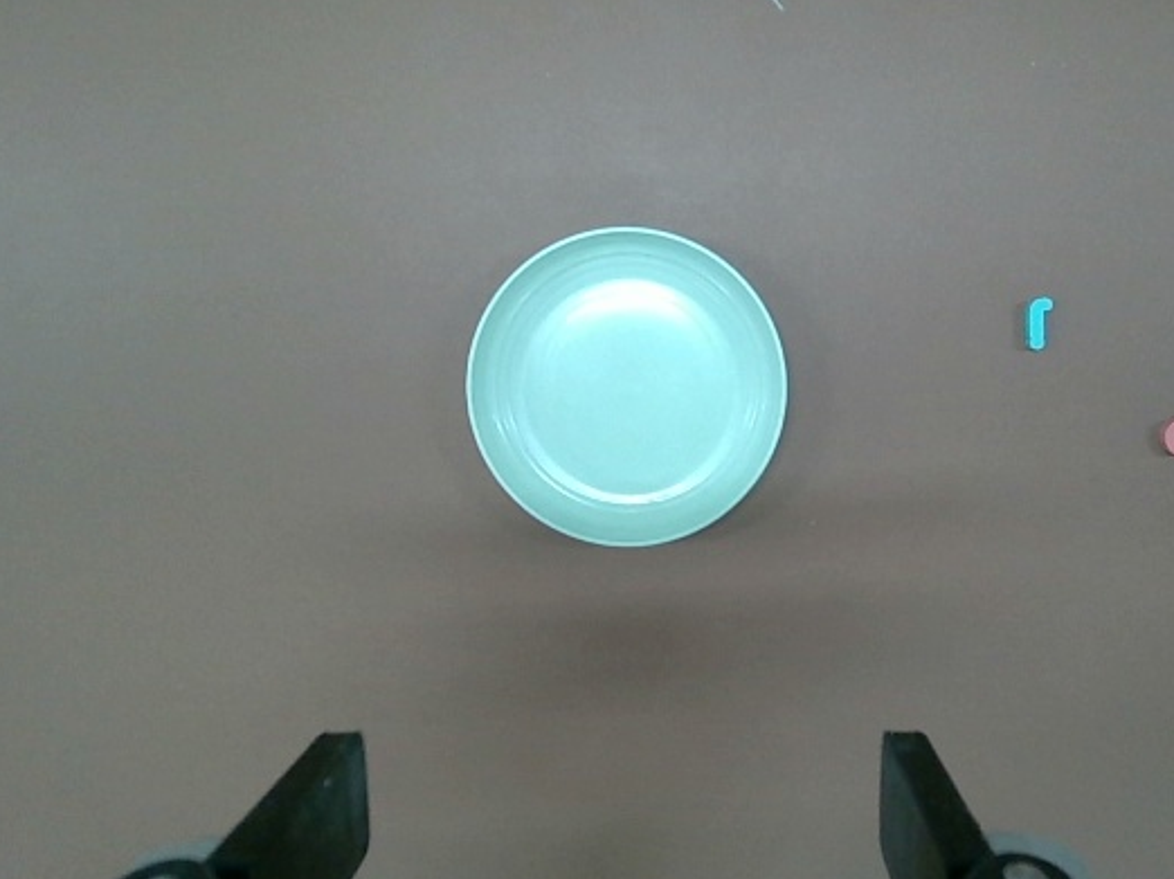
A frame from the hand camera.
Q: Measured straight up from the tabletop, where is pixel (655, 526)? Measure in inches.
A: 0.7 inches
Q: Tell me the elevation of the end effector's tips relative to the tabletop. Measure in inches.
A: 15.9 inches
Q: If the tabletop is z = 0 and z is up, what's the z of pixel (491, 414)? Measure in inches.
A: 0.8 inches
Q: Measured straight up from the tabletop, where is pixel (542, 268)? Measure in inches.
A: 0.7 inches
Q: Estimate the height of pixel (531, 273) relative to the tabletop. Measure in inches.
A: 0.8 inches
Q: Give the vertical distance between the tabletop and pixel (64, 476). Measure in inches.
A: 0.0 inches
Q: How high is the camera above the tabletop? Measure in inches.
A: 22.1 inches
